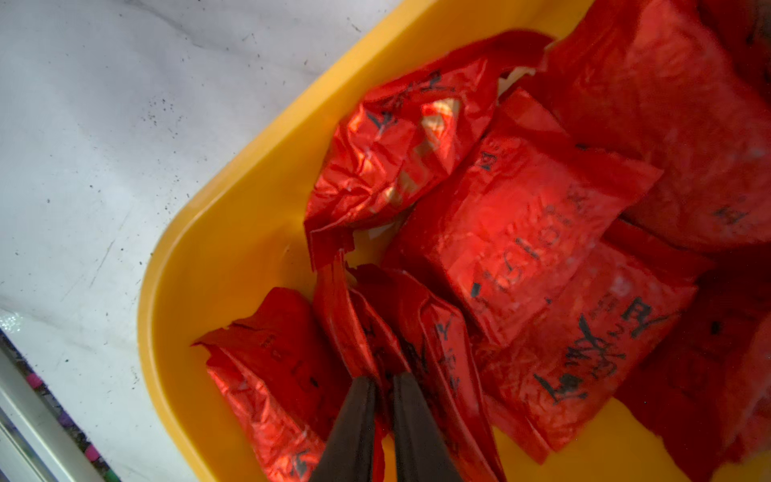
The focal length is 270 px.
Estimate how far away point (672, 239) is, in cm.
9.2
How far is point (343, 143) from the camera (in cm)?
8.0
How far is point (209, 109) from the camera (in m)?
0.14
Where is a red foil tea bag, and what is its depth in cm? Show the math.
Location: (419, 121)
Opposite edges: (380, 86), (449, 175)
Span in the image = sqrt((449 - 380)^2 + (175 - 86)^2) = 113 px
Physical span: about 3.3 cm
Depth = focal length * physical span / span in the image = 270 * 3.3 / 113 = 7.9 cm
